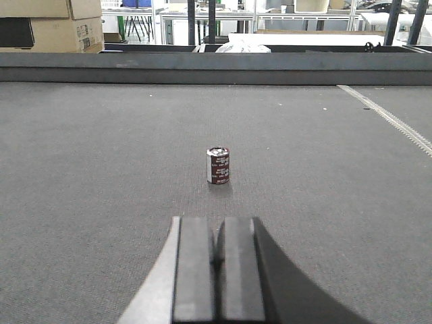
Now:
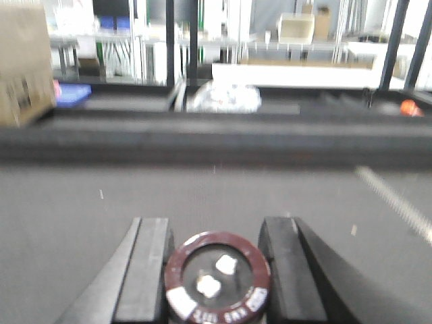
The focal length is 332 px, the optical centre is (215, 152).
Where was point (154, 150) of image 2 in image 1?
[185, 72]
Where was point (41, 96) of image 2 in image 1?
[96, 41]
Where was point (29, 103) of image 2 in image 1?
[89, 45]
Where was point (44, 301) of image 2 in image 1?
[128, 131]
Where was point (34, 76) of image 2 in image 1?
[92, 23]
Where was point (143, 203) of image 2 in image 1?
[180, 99]
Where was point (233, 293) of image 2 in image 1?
out of view
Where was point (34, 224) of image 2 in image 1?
[110, 107]
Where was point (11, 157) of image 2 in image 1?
[83, 78]
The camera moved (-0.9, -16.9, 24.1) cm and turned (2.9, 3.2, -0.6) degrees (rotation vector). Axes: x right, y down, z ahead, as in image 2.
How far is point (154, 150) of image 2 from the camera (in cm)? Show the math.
In image 1: (185, 72)
Lens distortion: small
Corrected for the turn = (185, 72) rotated by (-2.9, -3.2, 0.6) degrees = (167, 89)
Shift in y = 89 - 150 = -61 px
Pixels from centre = 89 - 152 = -63 px
Depth = (focal length * move down - pixels from centre * move ahead) / shift = (332 * (-16.9) - (-63) * 24.1) / (-61) = (-5610.8 - (-1518.3)) / (-61) = -4092.5 / (-61) = 67.1 cm
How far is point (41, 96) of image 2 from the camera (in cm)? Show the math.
In image 1: (96, 41)
Lens distortion: small
Corrected for the turn = (96, 41) rotated by (-2.9, -3.2, 0.6) degrees = (78, 56)
Shift in y = 56 - 96 = -40 px
Pixels from centre = 56 - 152 = -96 px
Depth = (focal length * move down - pixels from centre * move ahead) / shift = (332 * (-16.9) - (-96) * 24.1) / (-40) = (-5610.8 - (-2313.6)) / (-40) = -3297.2 / (-40) = 82.4 cm
